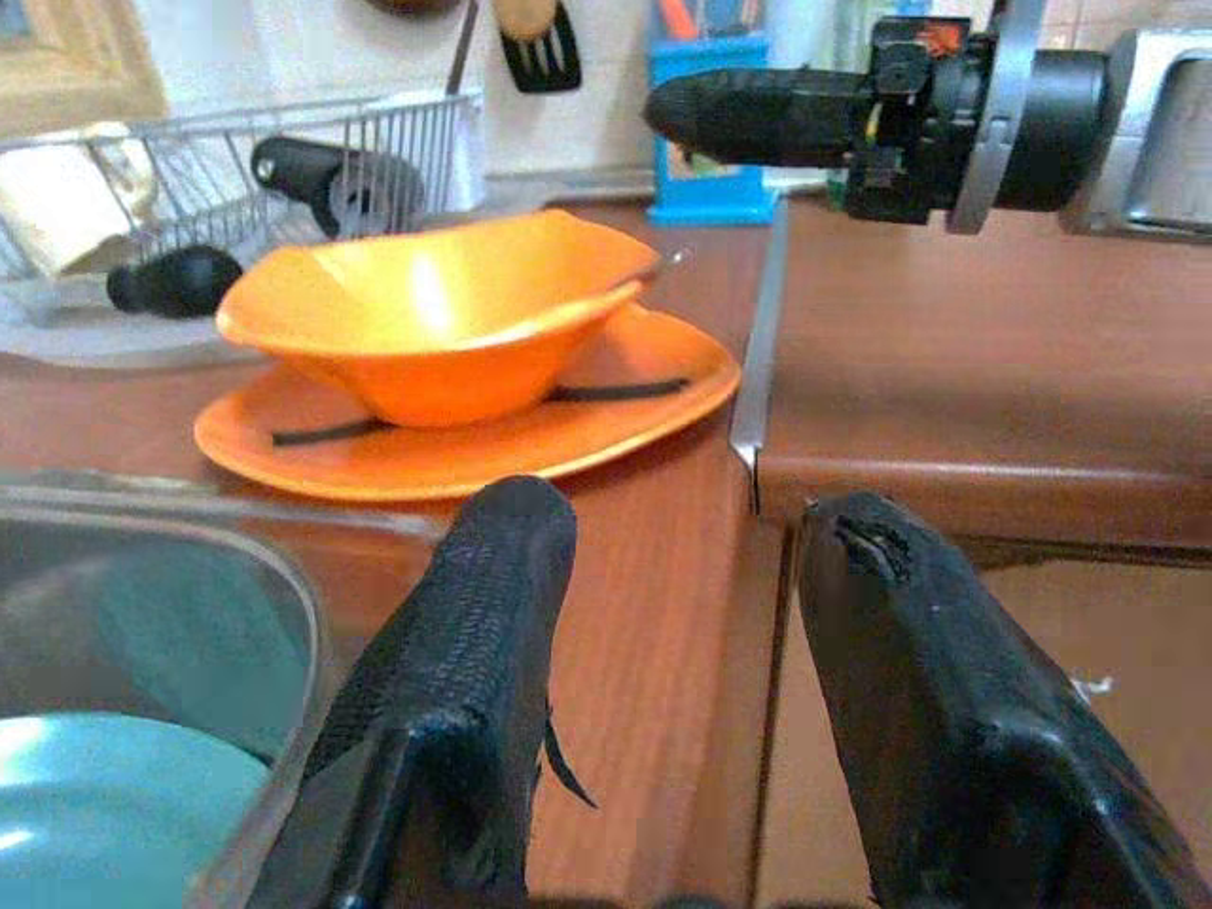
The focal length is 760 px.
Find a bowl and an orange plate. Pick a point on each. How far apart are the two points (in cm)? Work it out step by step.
Bowl: at (481, 303), depth ≈ 41.5 cm
Orange plate: at (557, 436), depth ≈ 32.2 cm
Difference in the image plane ≈ 8.9 cm
Depth difference = 41.5 - 32.2 = 9.3 cm
Total distance = sqrt(difference in the image plane^2 + depth difference^2) = sqrt(8.9^2 + 9.3^2) = 12.9 cm
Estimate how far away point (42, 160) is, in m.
0.493
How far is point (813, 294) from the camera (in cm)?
48.4
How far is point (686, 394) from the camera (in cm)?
33.6
